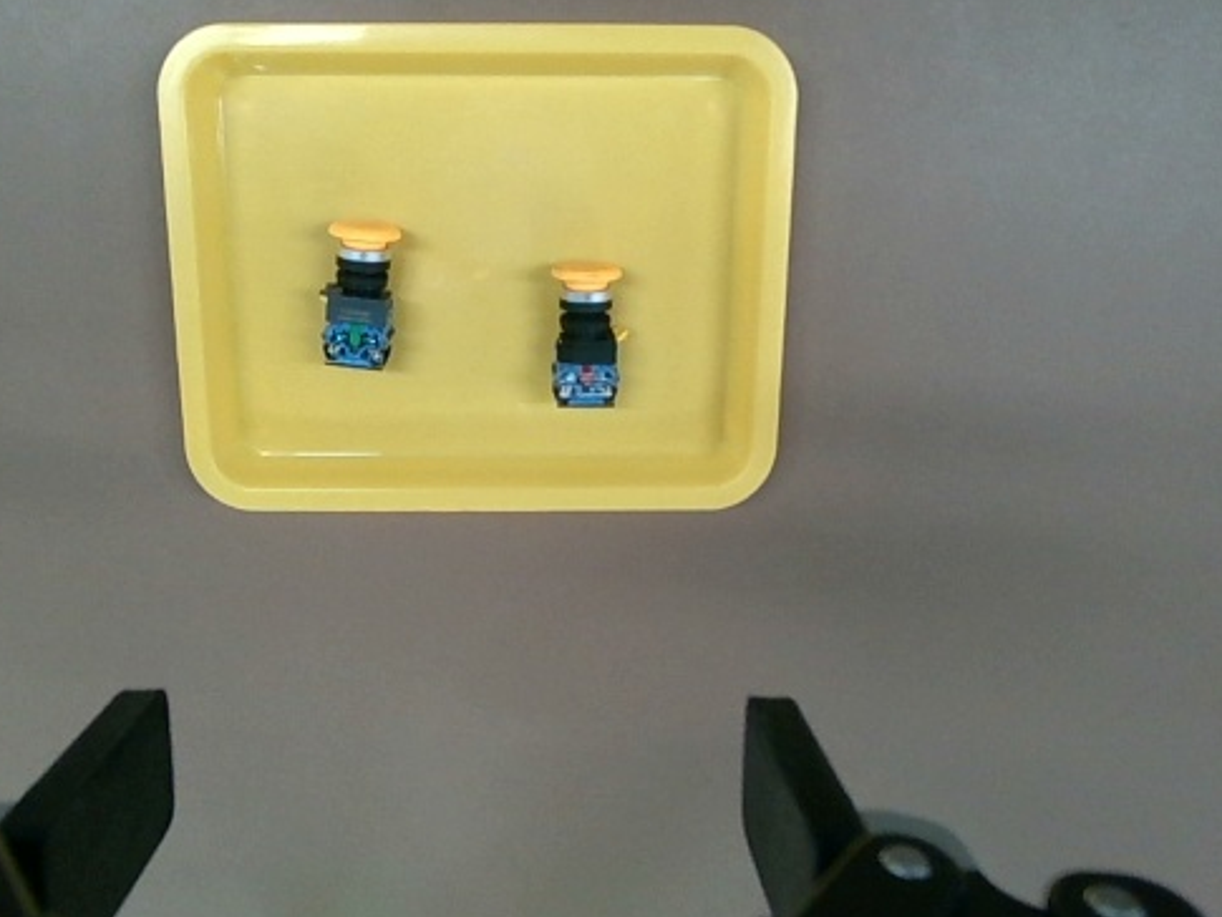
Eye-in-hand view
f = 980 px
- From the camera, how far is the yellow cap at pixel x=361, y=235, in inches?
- 20 inches
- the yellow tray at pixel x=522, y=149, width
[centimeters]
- 33 centimeters
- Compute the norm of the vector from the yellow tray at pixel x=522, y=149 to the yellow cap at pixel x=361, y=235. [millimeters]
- 101 millimeters
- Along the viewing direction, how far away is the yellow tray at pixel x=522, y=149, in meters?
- 0.54 meters
